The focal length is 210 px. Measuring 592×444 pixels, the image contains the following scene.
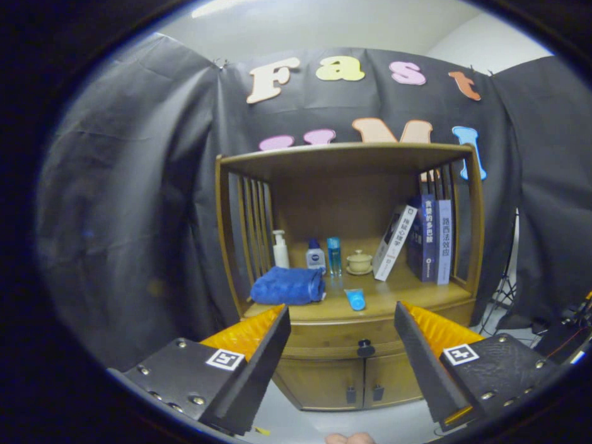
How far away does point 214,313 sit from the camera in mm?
798

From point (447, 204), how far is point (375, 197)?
29.8 centimetres

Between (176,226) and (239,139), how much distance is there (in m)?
0.482

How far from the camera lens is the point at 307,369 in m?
0.387

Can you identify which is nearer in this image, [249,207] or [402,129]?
[249,207]

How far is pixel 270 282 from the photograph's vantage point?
18.80 inches

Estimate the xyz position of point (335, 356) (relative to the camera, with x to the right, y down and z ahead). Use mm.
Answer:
(68, 349, 368)

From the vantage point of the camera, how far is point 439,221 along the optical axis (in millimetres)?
408

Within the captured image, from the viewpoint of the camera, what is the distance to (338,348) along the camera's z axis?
1.208 feet

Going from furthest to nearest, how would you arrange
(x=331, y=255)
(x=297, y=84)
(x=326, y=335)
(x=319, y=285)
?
1. (x=297, y=84)
2. (x=331, y=255)
3. (x=319, y=285)
4. (x=326, y=335)

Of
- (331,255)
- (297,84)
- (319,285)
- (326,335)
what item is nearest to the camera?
(326,335)

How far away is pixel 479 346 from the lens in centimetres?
4.5

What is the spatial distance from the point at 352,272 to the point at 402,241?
19.9 cm

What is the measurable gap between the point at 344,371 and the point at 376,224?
1.806 ft

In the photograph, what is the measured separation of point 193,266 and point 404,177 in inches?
35.99

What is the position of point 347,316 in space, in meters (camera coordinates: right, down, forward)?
(0.095, 0.223, 0.372)

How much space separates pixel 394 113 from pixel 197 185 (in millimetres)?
901

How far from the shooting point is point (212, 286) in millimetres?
806

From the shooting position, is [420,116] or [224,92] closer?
[420,116]

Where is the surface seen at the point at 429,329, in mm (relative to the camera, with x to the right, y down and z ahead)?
(72, 71, 83)

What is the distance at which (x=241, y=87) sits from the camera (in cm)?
81.1

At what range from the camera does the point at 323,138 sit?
0.754 m
